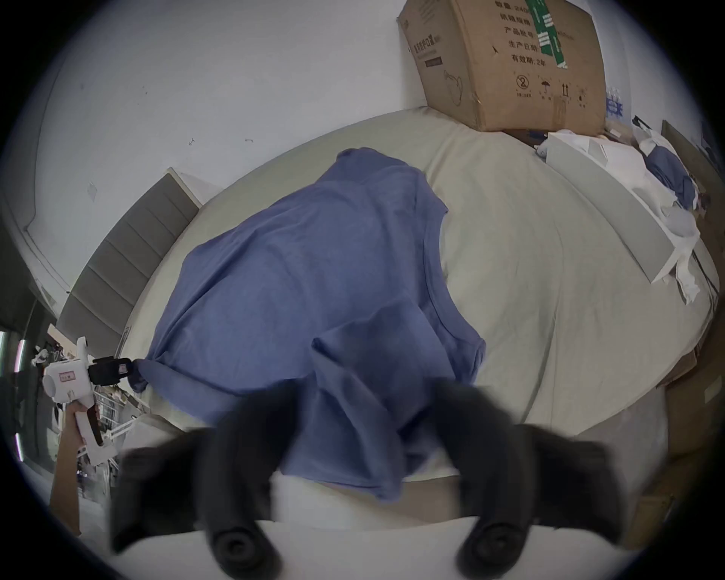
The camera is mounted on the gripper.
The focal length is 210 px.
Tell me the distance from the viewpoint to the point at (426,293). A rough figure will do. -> 0.19m
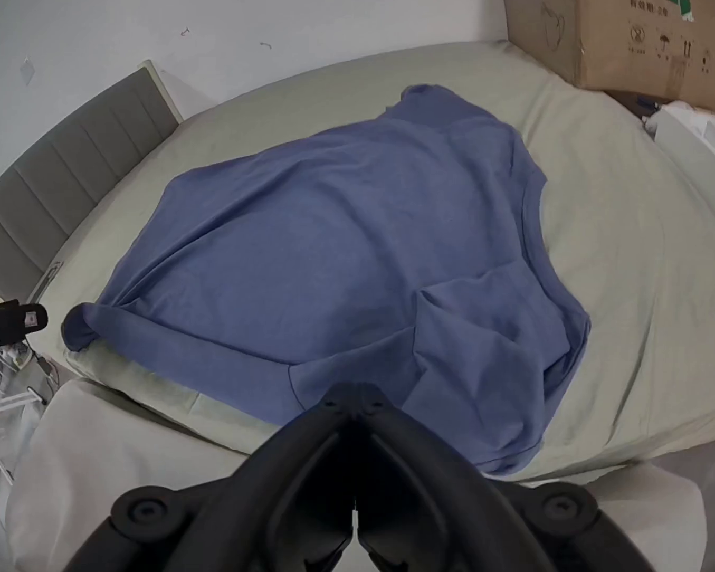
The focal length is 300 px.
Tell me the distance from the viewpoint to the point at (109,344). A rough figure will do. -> 0.31m
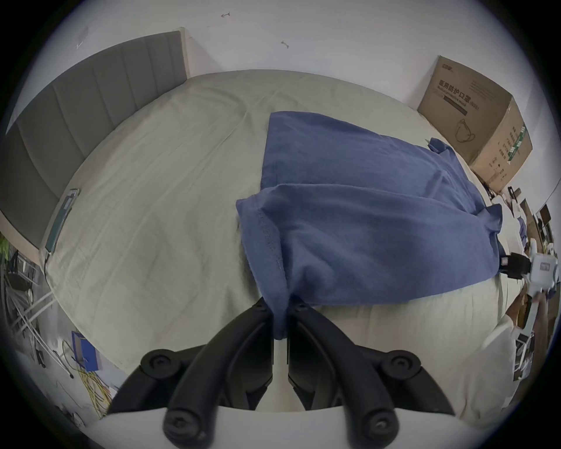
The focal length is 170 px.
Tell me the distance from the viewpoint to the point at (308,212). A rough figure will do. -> 0.15m
